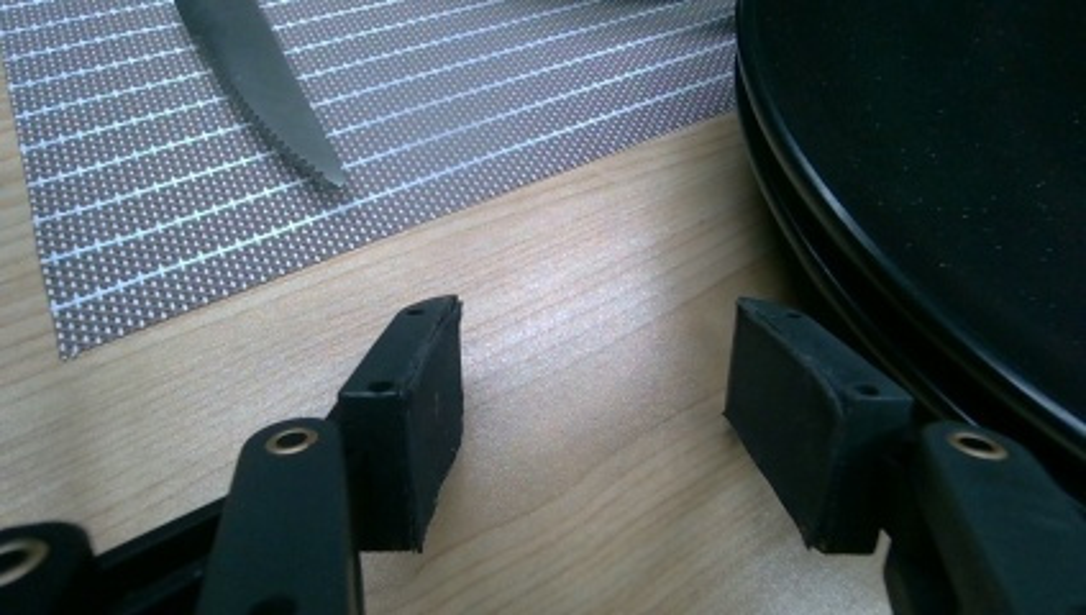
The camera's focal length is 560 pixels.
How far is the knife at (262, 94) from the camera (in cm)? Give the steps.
Physical size: about 1.8 cm
Edges: (236, 110), (294, 76)
Apparent size = sqrt((294 - 236)^2 + (110 - 76)^2) = 67 px
Depth = focal length * physical size / apparent size = 560 * 1.8 / 67 = 15.0 cm
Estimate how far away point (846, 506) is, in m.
0.069
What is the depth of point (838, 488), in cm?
6.8
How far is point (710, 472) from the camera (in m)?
0.106
